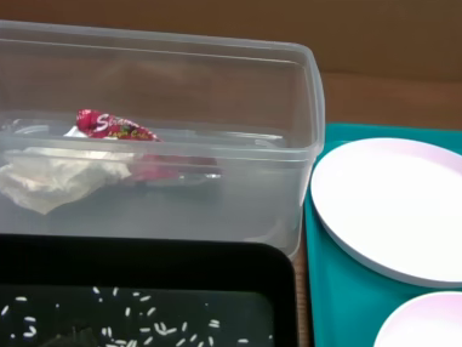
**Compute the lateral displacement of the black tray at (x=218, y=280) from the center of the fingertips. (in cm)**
4.6 to the left

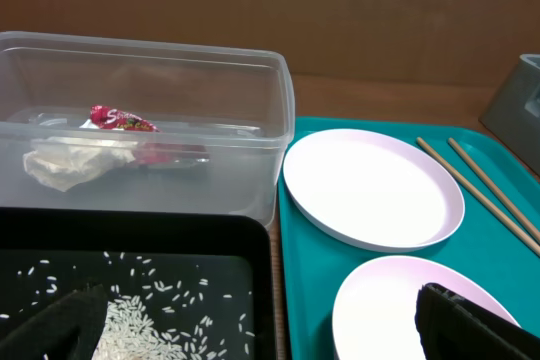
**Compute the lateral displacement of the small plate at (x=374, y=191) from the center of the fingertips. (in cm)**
12.0 to the right

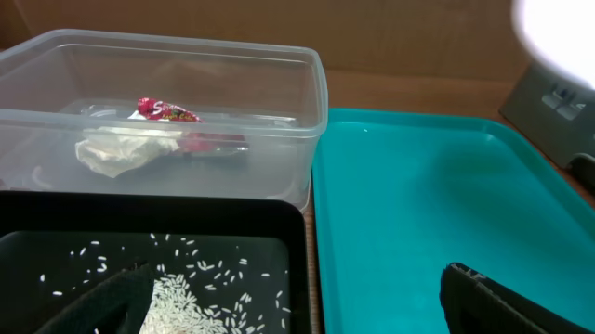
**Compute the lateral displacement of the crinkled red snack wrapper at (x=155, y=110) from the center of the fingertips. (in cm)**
15.8 to the left

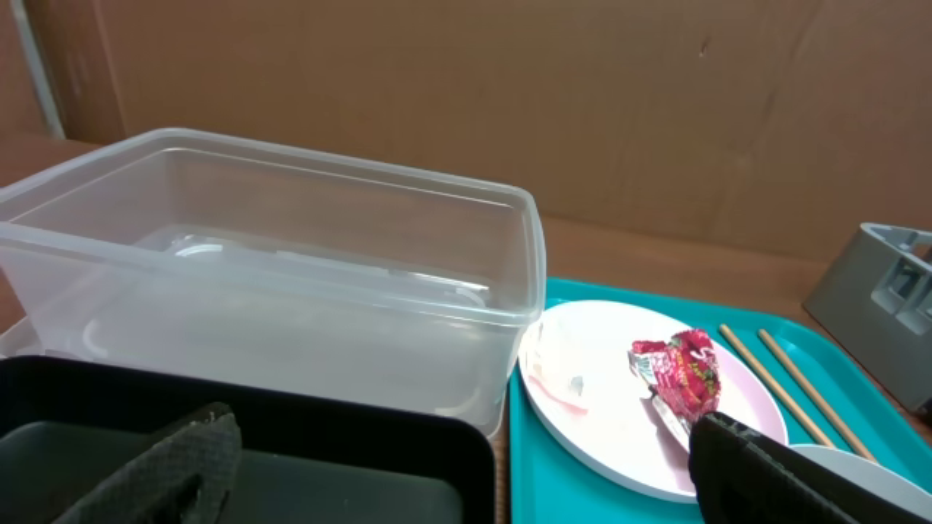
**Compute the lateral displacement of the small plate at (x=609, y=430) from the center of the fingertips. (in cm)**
9.4 to the right

